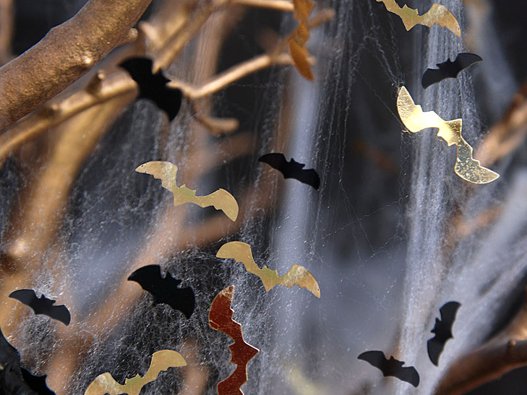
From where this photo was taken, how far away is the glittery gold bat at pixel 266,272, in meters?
0.213 meters

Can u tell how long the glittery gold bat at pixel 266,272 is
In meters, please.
0.031 meters

